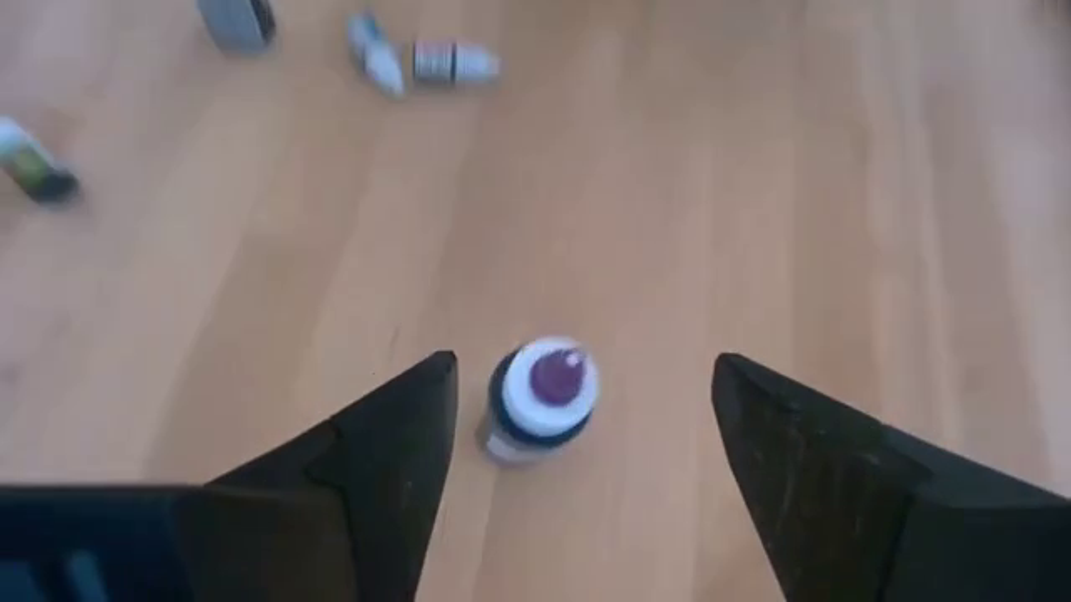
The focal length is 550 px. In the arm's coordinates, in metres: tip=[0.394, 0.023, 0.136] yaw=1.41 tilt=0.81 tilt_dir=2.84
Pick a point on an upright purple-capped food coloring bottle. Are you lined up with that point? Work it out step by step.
Upright purple-capped food coloring bottle: at (544, 398)
Spot straight below the gripper: (534, 454)
Gap right in the picture ≈ 0.000 m
Gap up in the picture ≈ 0.013 m
Picture right, in the arm's axes = (cos(yaw), sin(yaw)) = (cos(1.41), sin(1.41)) = (0.160, 0.987)
Picture up, in the arm's axes = (-sin(yaw), cos(yaw)) = (-0.987, 0.160)
Move = gap right × picture right + gap up × picture up = 0.000 × (0.160, 0.987) + 0.013 × (-0.987, 0.160) = (-0.013, 0.002) m
Target = tip + move = (0.394, 0.023) + (-0.013, 0.002) = (0.381, 0.025) m
Distance to move = √((-0.013)² + 0.002²) = 0.013 m
Lined up (within 0.02 m)? 0.013 < 0.02, so yes
